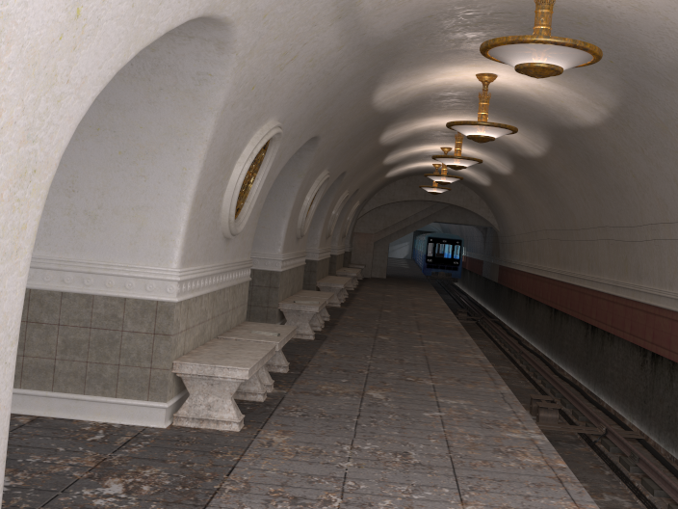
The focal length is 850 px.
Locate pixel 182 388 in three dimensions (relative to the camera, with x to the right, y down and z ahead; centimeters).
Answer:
(-130, 111, 723)

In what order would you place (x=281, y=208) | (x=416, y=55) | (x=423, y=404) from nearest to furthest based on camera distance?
(x=423, y=404), (x=416, y=55), (x=281, y=208)

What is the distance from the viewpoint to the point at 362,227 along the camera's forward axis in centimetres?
3206

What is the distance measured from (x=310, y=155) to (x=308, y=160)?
0.39 ft

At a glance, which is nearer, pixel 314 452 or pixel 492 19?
pixel 314 452

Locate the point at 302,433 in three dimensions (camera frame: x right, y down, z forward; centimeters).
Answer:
(-29, 143, 691)

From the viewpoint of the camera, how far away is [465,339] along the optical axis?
14549 millimetres

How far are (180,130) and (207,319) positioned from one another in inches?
84.5

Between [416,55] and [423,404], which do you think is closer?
[423,404]

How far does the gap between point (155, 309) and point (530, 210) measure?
17258mm

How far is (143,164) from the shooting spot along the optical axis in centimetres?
661

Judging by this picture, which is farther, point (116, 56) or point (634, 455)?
point (634, 455)

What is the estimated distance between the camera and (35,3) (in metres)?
3.19

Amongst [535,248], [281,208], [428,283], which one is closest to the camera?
[281,208]

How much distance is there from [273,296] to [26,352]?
6.10 metres

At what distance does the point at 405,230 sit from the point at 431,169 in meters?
5.63

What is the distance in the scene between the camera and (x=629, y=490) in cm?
1017

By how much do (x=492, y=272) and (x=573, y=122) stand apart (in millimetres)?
21133

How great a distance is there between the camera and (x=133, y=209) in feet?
22.0

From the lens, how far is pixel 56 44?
3502 millimetres

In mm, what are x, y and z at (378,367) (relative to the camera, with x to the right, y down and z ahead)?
(499, 1402, 10647)

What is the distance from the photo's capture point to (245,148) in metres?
7.76

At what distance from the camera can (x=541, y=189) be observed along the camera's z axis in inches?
766
